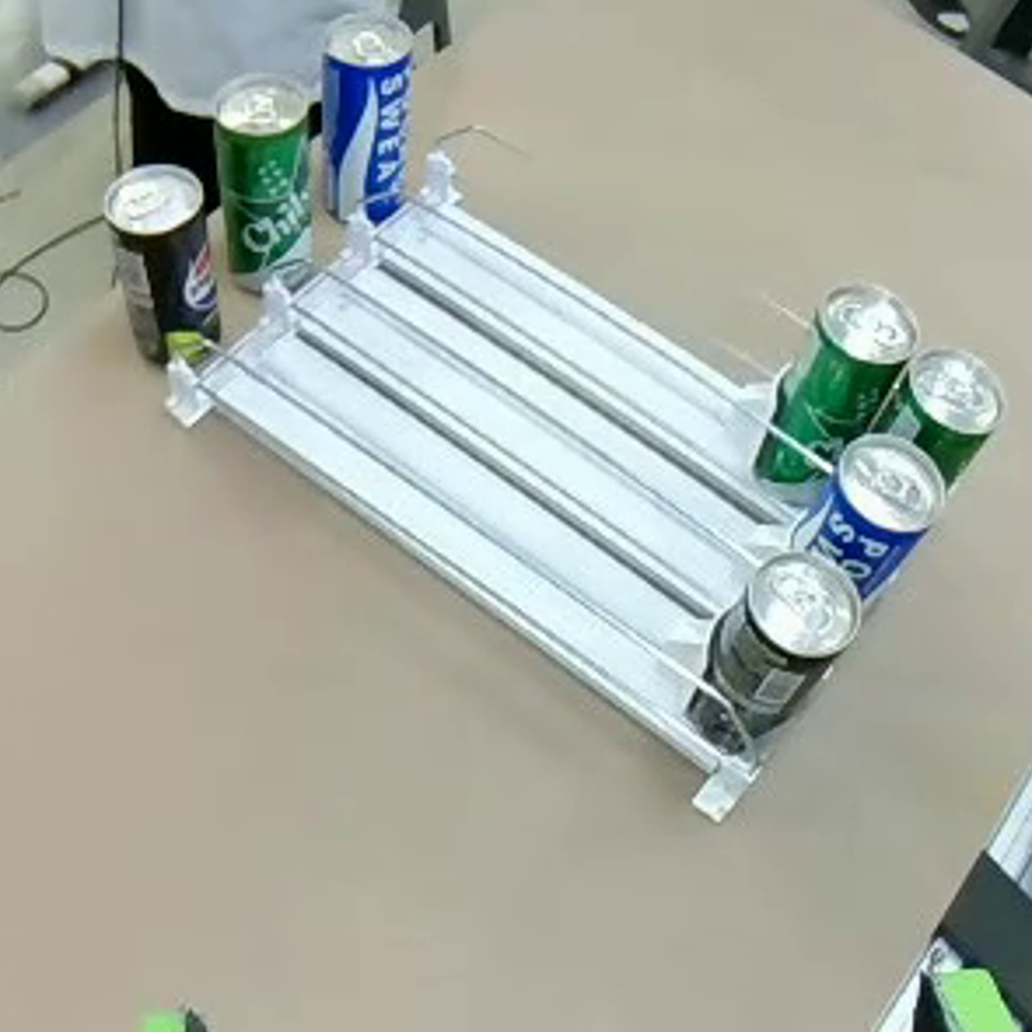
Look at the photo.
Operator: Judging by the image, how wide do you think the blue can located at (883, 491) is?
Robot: 4.5 cm
